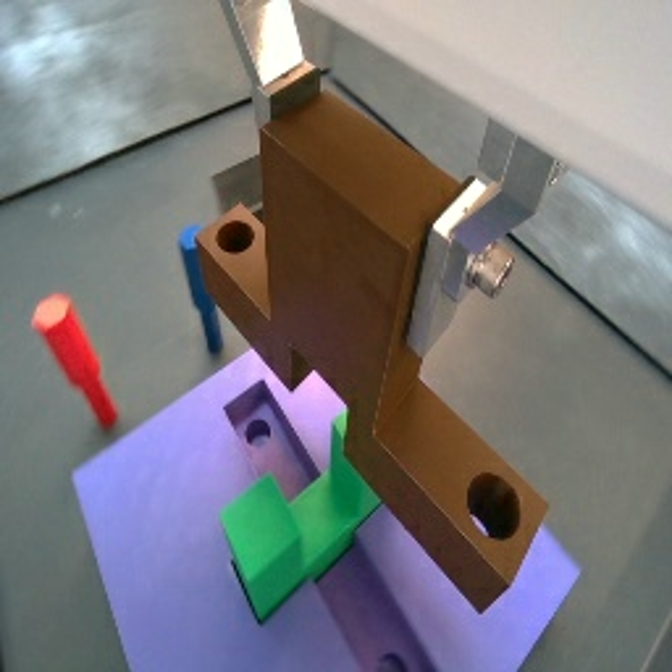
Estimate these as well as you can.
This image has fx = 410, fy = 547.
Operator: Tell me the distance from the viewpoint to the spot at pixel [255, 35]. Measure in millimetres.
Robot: About 133 millimetres from the camera.
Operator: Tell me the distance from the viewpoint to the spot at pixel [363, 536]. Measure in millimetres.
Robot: About 254 millimetres from the camera.
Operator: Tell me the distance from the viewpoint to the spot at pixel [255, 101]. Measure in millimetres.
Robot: About 142 millimetres from the camera.
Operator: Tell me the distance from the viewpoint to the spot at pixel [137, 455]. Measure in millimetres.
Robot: About 274 millimetres from the camera.
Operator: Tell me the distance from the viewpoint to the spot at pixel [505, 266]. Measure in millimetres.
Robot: About 107 millimetres from the camera.
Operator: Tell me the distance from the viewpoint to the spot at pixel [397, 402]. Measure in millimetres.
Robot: About 174 millimetres from the camera.
